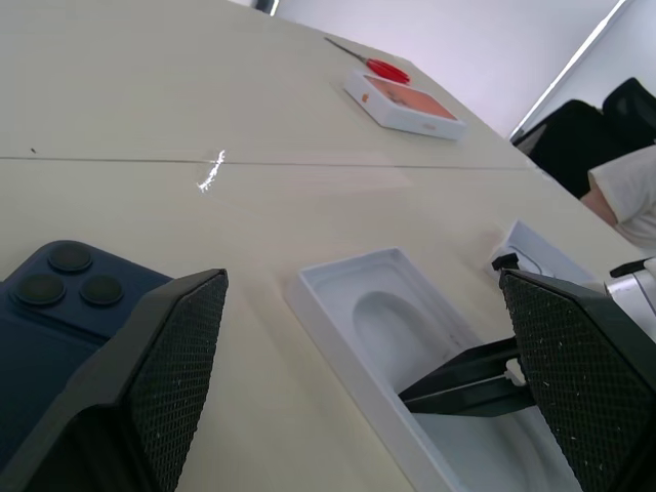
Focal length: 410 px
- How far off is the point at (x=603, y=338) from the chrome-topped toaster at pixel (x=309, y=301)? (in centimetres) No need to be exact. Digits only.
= Not in this picture.
